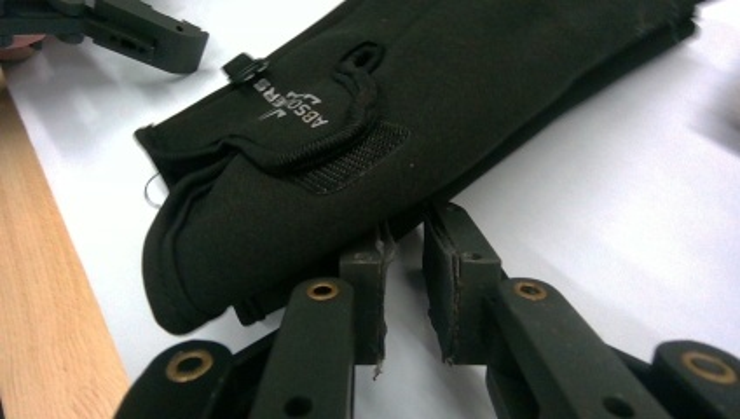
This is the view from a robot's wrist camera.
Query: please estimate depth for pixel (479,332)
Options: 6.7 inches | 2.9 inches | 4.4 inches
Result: 2.9 inches
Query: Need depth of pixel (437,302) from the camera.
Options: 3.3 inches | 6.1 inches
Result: 3.3 inches
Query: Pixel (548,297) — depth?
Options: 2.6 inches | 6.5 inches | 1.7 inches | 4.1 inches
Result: 2.6 inches
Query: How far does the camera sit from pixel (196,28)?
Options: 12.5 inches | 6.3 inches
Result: 6.3 inches
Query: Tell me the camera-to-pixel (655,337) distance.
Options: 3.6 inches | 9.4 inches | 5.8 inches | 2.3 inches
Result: 3.6 inches
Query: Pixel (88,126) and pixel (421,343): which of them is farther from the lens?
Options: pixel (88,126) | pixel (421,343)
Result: pixel (88,126)
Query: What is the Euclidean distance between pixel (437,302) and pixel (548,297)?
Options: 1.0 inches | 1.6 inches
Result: 1.0 inches
